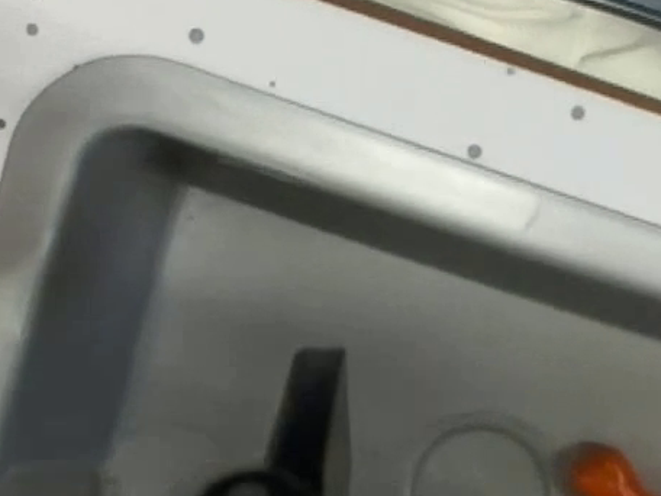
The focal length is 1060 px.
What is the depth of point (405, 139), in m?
0.23
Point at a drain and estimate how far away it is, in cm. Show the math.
Position in the image: (483, 477)
Opposite edges: (409, 489), (551, 489)
Size in pixels = 551 - 409 = 142 px
True size: about 4.2 cm
Depth = focal length * true size / size in pixels = 1060 * 4.2 / 142 = 31.4 cm
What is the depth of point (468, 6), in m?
0.34
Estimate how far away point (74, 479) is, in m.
0.11
